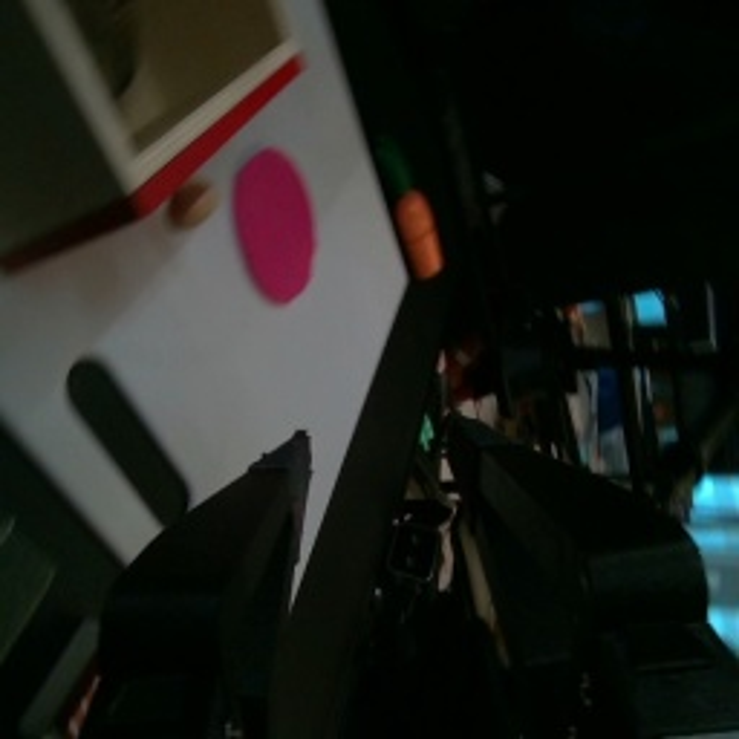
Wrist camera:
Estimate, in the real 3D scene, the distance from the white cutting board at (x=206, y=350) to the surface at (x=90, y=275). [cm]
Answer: 7.0
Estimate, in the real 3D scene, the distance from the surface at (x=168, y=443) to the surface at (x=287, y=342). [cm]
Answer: 11.2
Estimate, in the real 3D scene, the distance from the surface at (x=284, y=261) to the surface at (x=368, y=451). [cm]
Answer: 15.9
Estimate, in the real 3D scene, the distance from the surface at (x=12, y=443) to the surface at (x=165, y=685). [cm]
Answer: 15.4
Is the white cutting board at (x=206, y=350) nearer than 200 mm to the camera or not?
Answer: no
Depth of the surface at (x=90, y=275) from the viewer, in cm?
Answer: 20.7
